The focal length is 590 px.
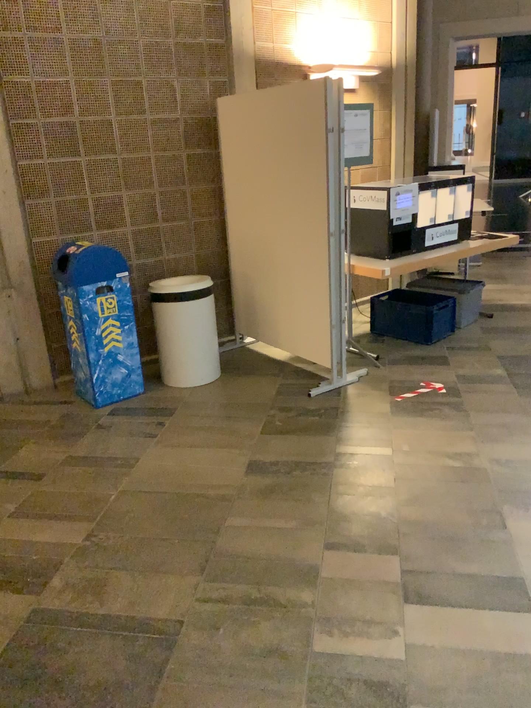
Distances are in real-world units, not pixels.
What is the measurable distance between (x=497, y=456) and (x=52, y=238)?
3.14m

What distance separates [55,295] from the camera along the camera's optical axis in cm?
410

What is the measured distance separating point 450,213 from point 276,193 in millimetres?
1574

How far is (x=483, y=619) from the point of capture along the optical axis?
200cm

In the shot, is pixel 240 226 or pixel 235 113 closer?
pixel 235 113

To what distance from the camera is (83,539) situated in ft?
8.41

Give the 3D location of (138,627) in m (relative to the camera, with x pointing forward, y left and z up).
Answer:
(2.07, 0.44, -0.99)

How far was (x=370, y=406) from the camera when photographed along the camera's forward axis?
3.67 m

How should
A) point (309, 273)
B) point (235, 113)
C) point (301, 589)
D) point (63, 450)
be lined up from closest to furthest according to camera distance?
point (301, 589) < point (63, 450) < point (309, 273) < point (235, 113)

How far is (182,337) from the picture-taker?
407cm

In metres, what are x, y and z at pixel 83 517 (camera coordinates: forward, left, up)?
(2.72, 0.84, -0.79)

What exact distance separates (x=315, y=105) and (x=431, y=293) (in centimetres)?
209

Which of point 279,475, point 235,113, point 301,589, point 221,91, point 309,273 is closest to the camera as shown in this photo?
point 301,589

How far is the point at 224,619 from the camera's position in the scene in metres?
2.08

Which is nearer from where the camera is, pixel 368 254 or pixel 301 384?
pixel 301 384

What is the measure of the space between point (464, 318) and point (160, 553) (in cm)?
346

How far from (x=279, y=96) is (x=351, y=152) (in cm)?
63

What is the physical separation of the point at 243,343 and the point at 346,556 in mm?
2677

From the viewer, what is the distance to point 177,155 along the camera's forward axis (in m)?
4.41

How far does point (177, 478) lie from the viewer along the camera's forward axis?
3.01m

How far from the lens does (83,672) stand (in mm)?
1908

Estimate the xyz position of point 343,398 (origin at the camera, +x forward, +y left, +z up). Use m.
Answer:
(3.81, -0.51, -0.34)

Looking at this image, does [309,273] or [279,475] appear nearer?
[279,475]
